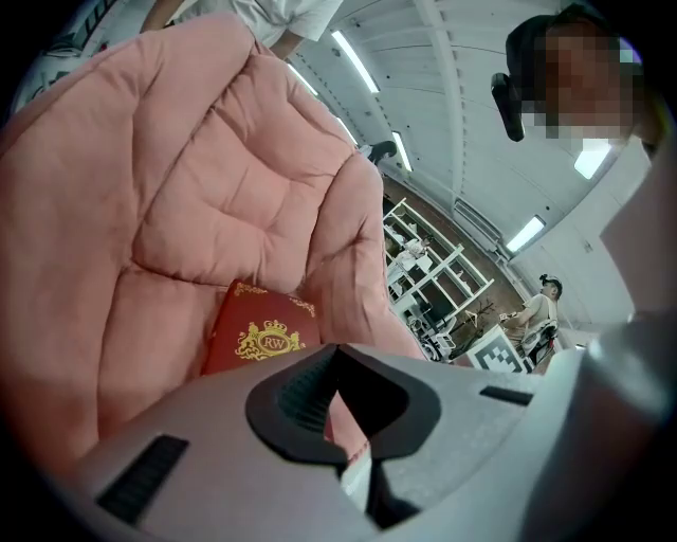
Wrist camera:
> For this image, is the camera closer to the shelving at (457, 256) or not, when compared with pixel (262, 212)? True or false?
false
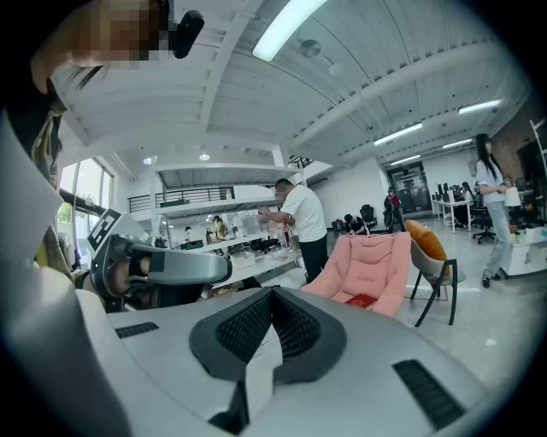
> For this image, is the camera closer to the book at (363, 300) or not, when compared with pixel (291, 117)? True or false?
true
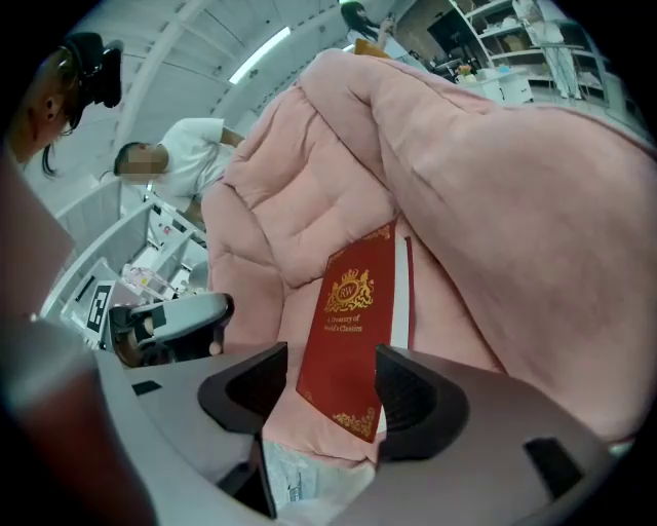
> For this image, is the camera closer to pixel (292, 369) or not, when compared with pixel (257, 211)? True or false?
true
